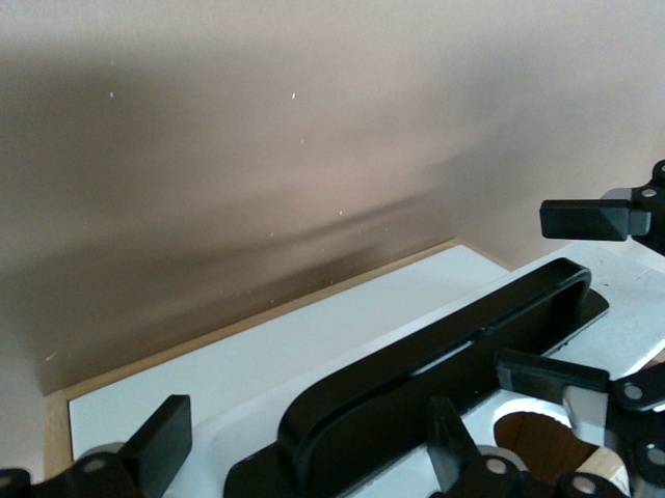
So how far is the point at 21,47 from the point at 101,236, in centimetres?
9

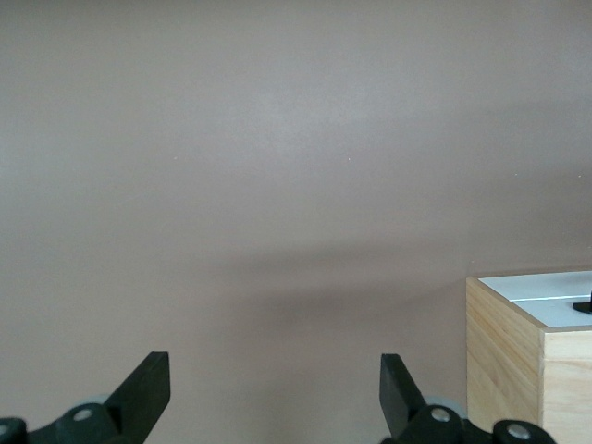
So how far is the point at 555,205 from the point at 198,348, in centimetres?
61

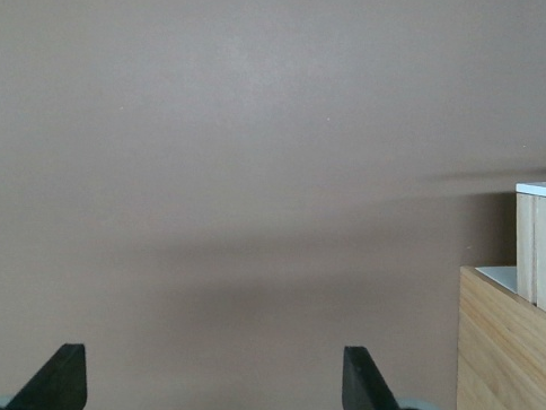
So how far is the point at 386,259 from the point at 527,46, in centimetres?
32

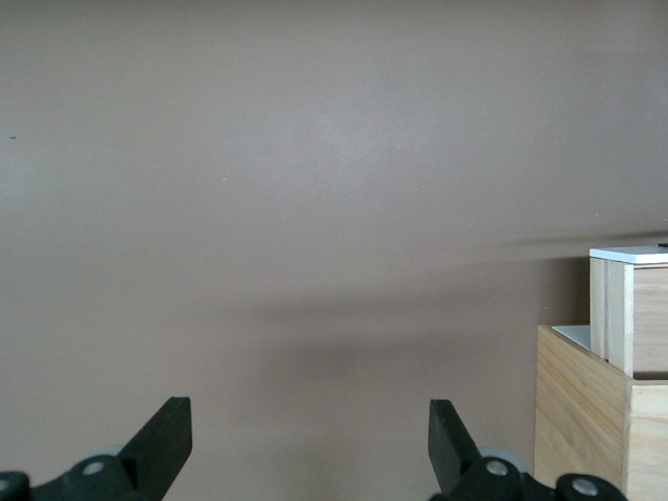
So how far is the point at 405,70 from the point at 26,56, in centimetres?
52

